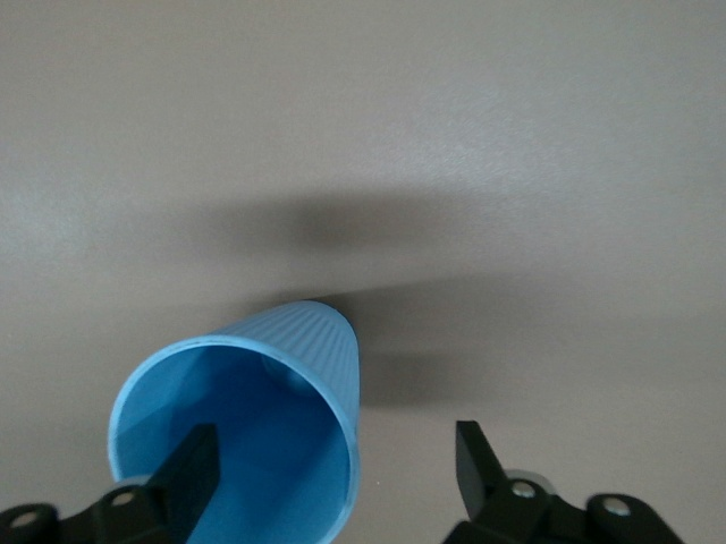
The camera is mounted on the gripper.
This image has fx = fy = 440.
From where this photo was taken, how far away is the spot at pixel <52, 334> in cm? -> I'd estimate 26.1 centimetres.
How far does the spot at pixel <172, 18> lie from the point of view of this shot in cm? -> Roughly 22.2 centimetres.
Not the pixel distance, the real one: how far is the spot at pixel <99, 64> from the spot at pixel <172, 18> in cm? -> About 4.7 centimetres, straight-line.
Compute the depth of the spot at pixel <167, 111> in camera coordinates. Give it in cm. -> Somewhere near 23.0 centimetres.
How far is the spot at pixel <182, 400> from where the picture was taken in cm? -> It's about 17.0 centimetres away.
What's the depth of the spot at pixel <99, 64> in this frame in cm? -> Its depth is about 23.0 centimetres.
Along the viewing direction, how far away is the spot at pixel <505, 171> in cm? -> That's 21.7 centimetres.
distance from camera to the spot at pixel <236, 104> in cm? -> It's 22.6 centimetres away.
